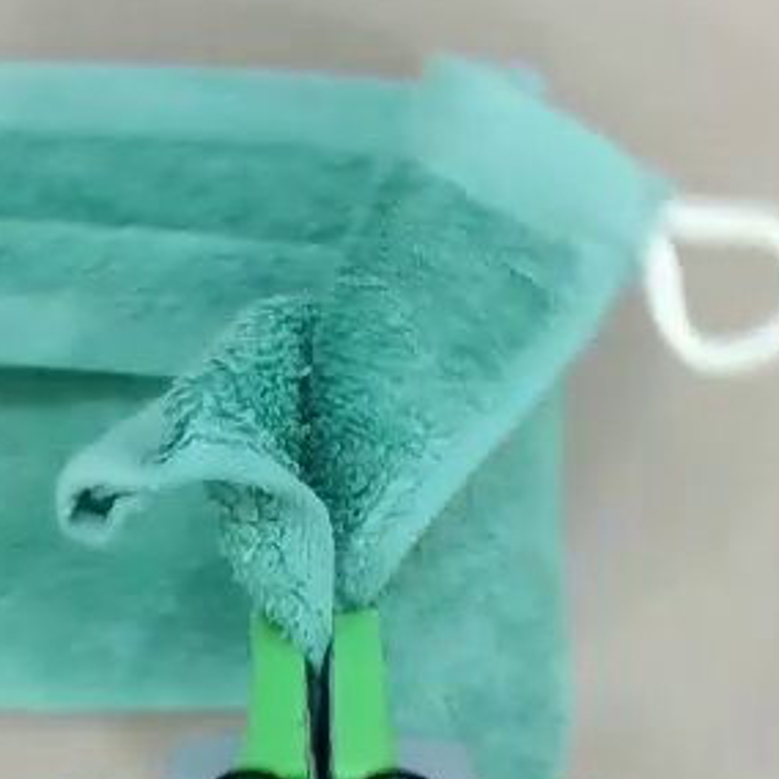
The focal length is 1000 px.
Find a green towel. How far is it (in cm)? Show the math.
Pixel: (61, 212)
Edge pixels: (144, 705), (251, 75)
Apparent size = sqrt((251 - 144)^2 + (705 - 75)^2) = 639 px
Physical size: about 16.9 cm
Distance = focal length * physical size / apparent size = 1000 * 16.9 / 639 = 26.4 cm
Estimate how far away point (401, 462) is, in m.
0.13
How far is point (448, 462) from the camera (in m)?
0.13
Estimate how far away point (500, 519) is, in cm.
27.6
